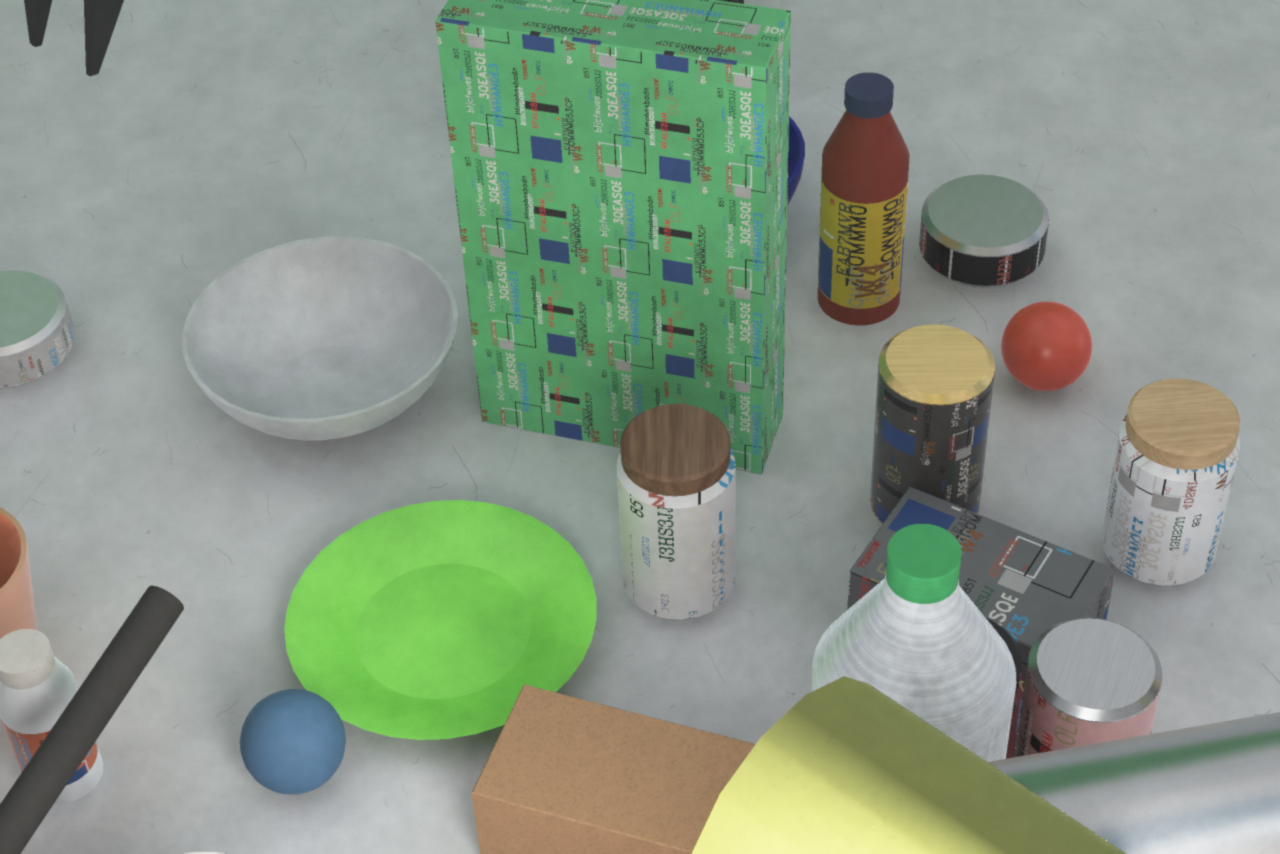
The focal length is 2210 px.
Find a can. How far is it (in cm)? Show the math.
Position in the image: (983, 230)
Endpoints: (920, 226), (1046, 235)
Size in pixels = √((1046 - 920)² + (235 - 226)²) = 126 px
Actual size ≈ 8.3 cm
Depth = focal length · actual size / size in pixels = 2210 · 8.3 / 126 = 145.6 cm
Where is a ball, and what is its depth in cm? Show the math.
Position in the image: (292, 741)
Endpoints: (240, 742), (345, 742)
Size in pixels = 345 - 240 = 105 px
Actual size ≈ 5.5 cm
Depth = focal length · actual size / size in pixels = 2210 · 5.5 / 105 = 115.8 cm
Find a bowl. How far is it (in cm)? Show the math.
Position in the image: (321, 336)
Endpoints: (182, 345), (455, 331)
Size in pixels = √((455 - 182)² + (345 - 331)²) = 273 px
Actual size ≈ 17.2 cm
Depth = focal length · actual size / size in pixels = 2210 · 17.2 / 273 = 139.2 cm
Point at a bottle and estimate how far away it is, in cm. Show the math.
Position in the image: (863, 207)
Endpoints: (821, 197), (906, 200)
Size in pixels = √((906 - 821)² + (200 - 197)²) = 85 px
Actual size ≈ 5.4 cm
Depth = focal length · actual size / size in pixels = 2210 · 5.4 / 85 = 140.4 cm
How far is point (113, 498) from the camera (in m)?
1.37
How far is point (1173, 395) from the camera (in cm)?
124.3
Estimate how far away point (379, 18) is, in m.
1.73
